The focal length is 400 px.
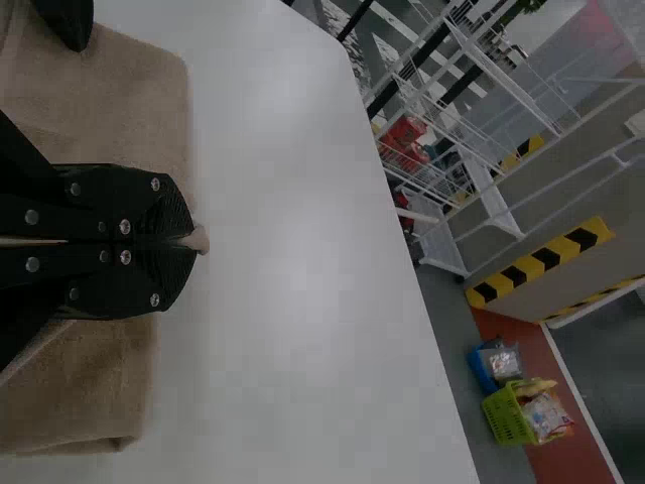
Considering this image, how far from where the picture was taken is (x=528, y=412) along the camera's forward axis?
165.5 cm

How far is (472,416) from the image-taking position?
5.758 ft

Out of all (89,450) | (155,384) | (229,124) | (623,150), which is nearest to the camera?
(89,450)

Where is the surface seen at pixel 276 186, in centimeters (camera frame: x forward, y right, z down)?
(48.0, -6.1, -6.5)

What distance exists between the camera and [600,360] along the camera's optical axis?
3092 millimetres

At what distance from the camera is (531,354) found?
243.3cm

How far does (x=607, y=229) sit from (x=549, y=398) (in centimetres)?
82.3

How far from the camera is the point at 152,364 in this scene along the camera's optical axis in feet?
0.87

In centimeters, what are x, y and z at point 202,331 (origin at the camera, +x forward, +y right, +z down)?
(31.9, -10.0, 7.4)

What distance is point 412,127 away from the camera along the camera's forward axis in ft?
5.29

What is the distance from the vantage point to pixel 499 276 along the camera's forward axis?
2.19 m

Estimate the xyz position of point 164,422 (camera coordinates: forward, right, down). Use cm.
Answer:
(26.6, -11.0, 12.4)

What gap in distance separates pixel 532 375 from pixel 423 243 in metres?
1.03

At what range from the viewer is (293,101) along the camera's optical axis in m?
0.62

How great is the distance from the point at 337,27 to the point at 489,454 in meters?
3.58

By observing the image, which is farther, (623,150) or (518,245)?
(518,245)

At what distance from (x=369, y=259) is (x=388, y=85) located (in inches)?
73.52

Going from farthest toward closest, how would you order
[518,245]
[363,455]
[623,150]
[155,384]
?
[518,245], [623,150], [363,455], [155,384]

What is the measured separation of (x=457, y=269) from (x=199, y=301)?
2108mm

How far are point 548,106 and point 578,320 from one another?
2048mm

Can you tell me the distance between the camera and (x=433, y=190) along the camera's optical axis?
1922 mm

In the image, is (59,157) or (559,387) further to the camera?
(559,387)

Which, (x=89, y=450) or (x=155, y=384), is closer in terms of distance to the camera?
(x=89, y=450)
